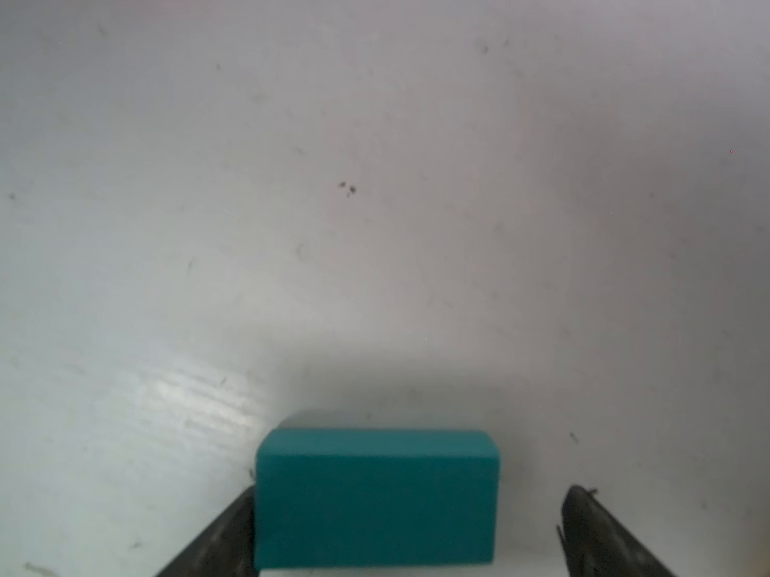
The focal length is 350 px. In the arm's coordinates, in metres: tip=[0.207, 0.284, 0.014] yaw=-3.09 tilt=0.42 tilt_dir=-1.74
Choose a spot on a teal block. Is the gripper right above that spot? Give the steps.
Teal block: pixel (376, 495)
Going straight down, the gripper lands at: (423, 508)
Gap right in the picture ≈ -0.013 m
Gap up in the picture ≈ 0.010 m
Picture right, in the arm's axes = (cos(yaw), sin(yaw)) = (cos(-3.09), sin(-3.09)) = (-0.999, -0.052)
Picture up, in the arm's axes = (-sin(yaw), cos(yaw)) = (0.052, -0.999)
Move = gap right × picture right + gap up × picture up = -0.013 × (-0.999, -0.052) + 0.010 × (0.052, -0.999) = (0.014, -0.009) m
Goal = tip + move = (0.207, 0.284) + (0.014, -0.009) = (0.221, 0.275) m
Length of the move = √(0.014² + (-0.009)²) = 0.017 m
Lined up (within 0.02 m)? 0.017 < 0.02, so yes
